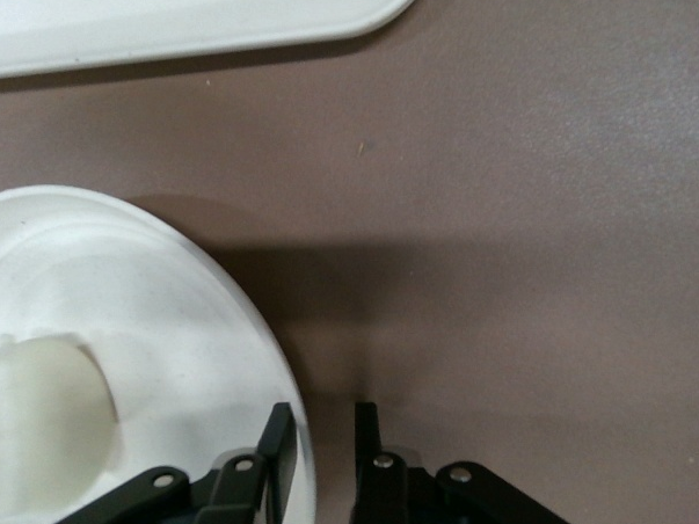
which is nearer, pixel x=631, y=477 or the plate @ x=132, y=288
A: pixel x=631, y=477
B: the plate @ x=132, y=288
A
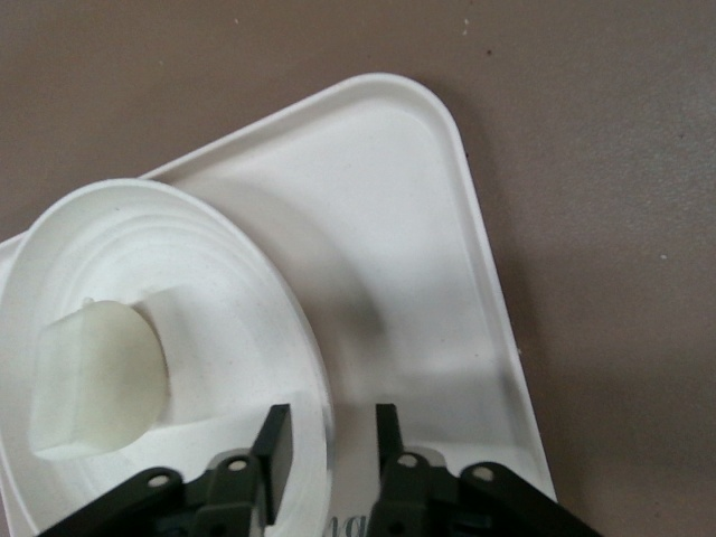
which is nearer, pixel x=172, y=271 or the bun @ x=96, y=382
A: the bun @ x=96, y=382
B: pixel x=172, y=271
A
